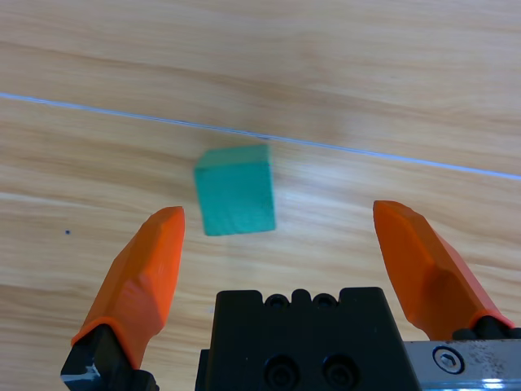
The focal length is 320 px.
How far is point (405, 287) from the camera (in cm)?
11.0
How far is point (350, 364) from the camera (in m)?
0.062
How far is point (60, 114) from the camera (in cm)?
19.6
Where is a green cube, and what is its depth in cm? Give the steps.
Position in the image: (234, 190)
Opposite edges: (197, 194), (273, 186)
Size in pixels = √((273 - 197)² + (194 - 186)²) = 76 px
Actual size ≈ 4.0 cm
Depth = focal length × actual size / size in pixels = 320 × 4.0 / 76 = 16.8 cm
